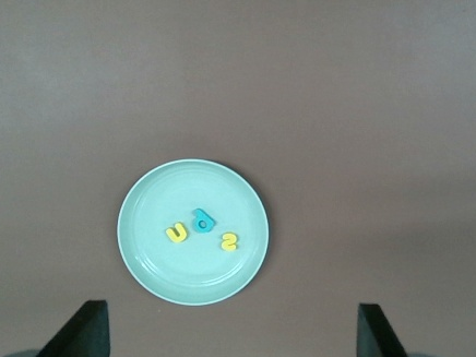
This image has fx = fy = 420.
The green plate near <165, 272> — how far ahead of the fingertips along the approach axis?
approx. 40.3 centimetres
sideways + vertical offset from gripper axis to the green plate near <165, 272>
left by 12.2 centimetres, down by 14.3 centimetres
